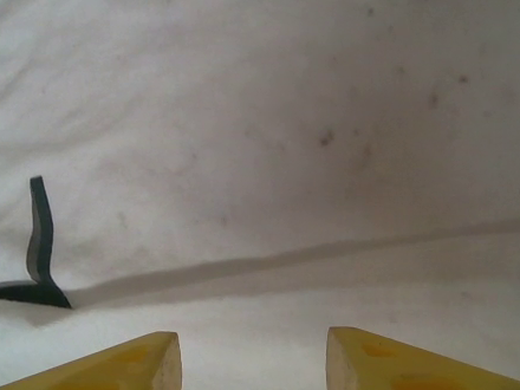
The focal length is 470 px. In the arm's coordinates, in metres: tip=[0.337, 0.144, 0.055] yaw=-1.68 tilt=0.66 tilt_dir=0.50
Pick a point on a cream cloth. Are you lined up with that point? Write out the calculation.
Cream cloth: pixel (254, 130)
Going straight down, the gripper lands at: (314, 311)
Offset right in the image ≈ -0.016 m
Offset up in the image ≈ 0.053 m
Image right, in the arm's axes = (cos(yaw), sin(yaw)) = (cos(-1.68), sin(-1.68)) = (-0.109, -0.994)
Image up, in the arm's axes = (-sin(yaw), cos(yaw)) = (0.994, -0.109)
Move = offset right × image right + offset up × image up = -0.016 × (-0.109, -0.994) + 0.053 × (0.994, -0.109) = (0.054, 0.010) m
Target = tip + move = (0.337, 0.144) + (0.054, 0.010) = (0.391, 0.154) m
Distance to move = √(0.054² + 0.010²) = 0.055 m
Lined up (within 0.02 m)? 0.055 ≥ 0.02, so no
